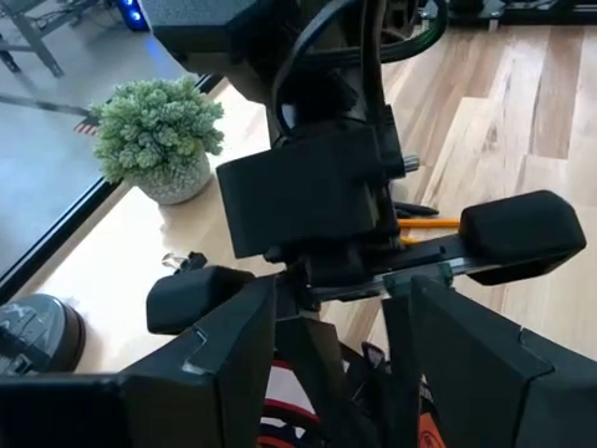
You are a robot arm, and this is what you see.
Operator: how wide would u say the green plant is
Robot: The green plant: about 12.6 cm.
